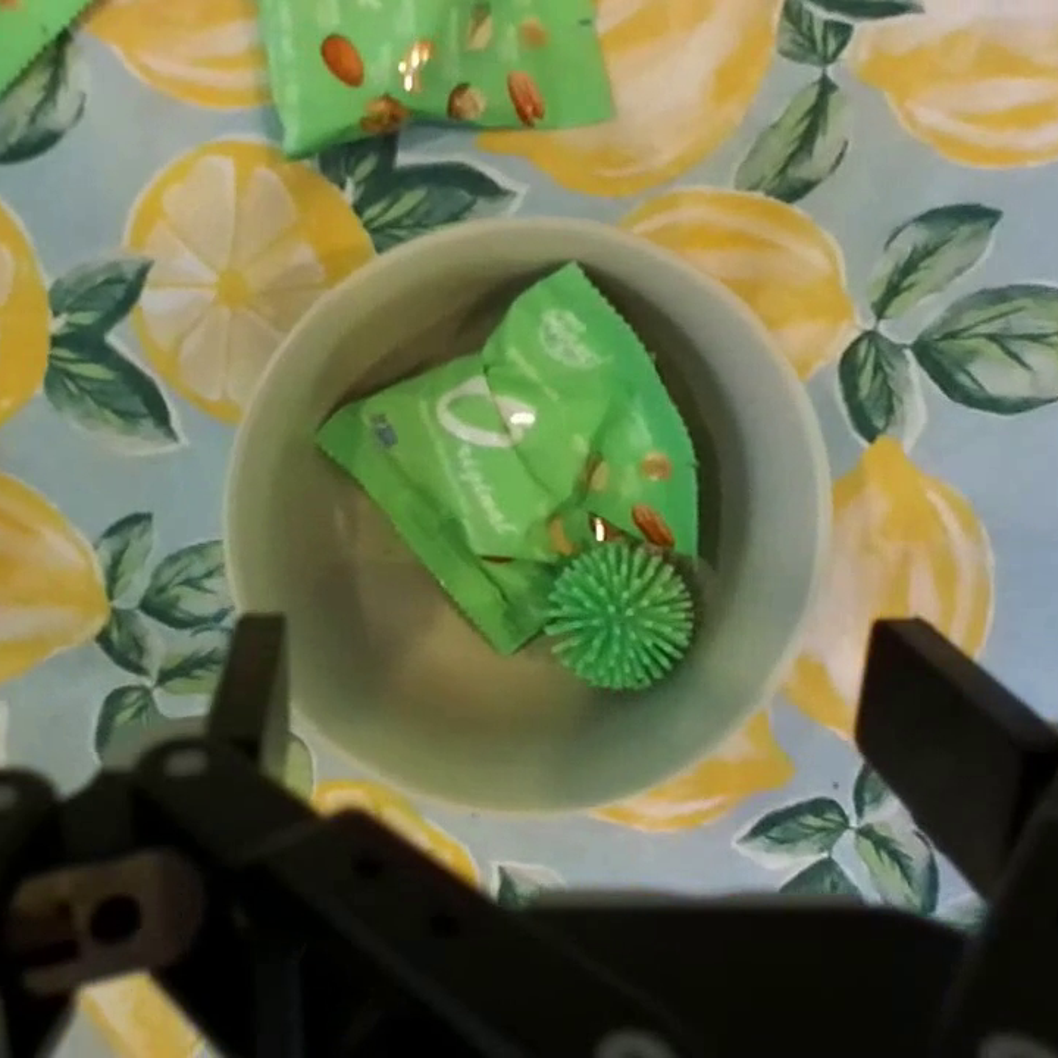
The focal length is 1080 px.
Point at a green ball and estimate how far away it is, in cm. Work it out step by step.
Position in the image: (619, 616)
Opposite edges: (562, 567), (677, 663)
Span in the image = √((677 - 562)² + (663 - 567)²) = 150 px
Physical span ≈ 3.9 cm
Depth = focal length · physical span / span in the image = 1080 · 3.9 / 150 = 28.1 cm
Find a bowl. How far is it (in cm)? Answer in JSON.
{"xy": [301, 559], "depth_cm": 29.4}
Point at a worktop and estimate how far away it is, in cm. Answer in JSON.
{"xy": [1036, 617], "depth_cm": 32.1}
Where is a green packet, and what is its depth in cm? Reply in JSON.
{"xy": [522, 443], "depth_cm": 28.0}
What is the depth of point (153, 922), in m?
0.116
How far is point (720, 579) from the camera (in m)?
0.287
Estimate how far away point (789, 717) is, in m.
0.329
